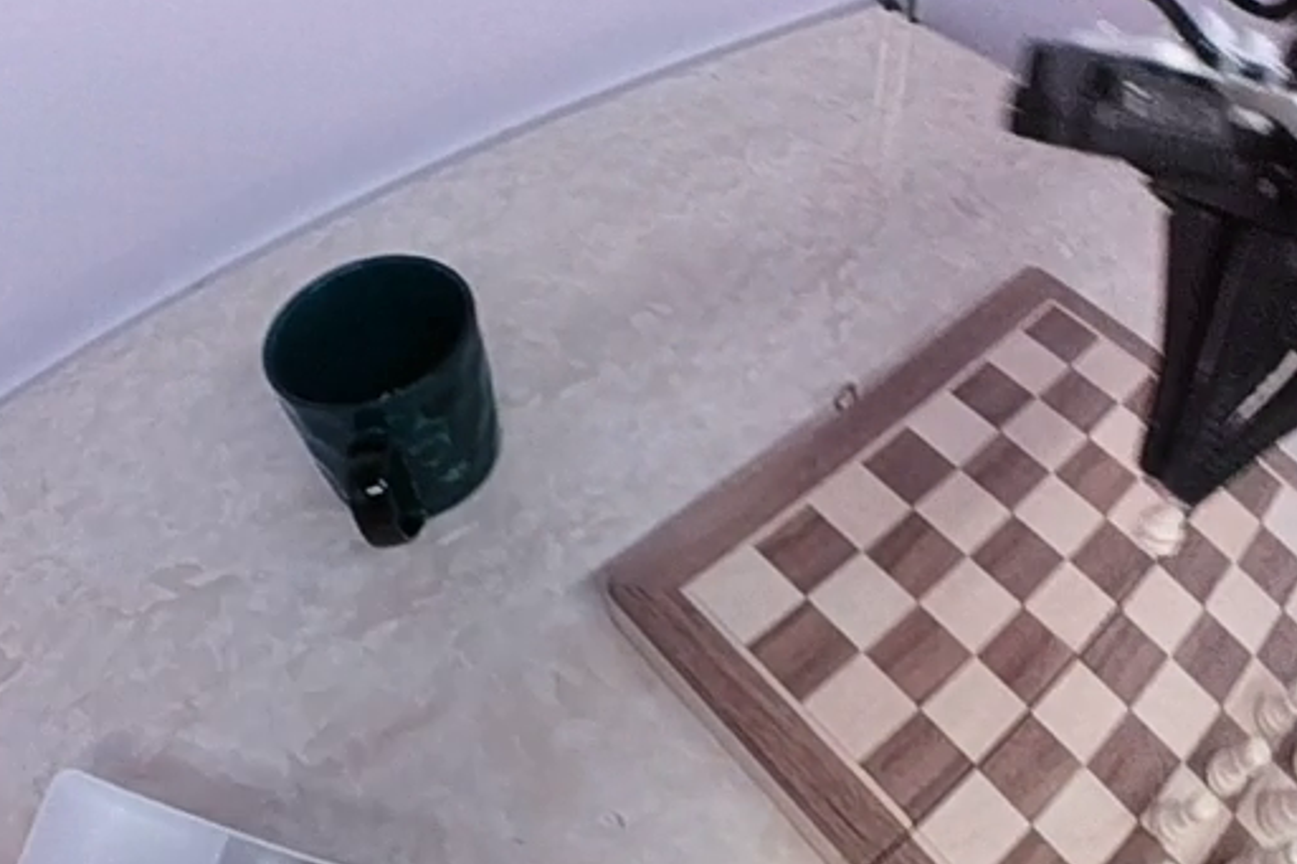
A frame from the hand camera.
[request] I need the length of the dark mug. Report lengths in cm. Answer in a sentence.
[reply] I'd put the dark mug at 11.5 cm.
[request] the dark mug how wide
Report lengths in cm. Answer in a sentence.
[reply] It measures about 7.8 cm.
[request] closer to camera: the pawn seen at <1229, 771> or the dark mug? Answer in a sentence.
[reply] The nearer one is the pawn.
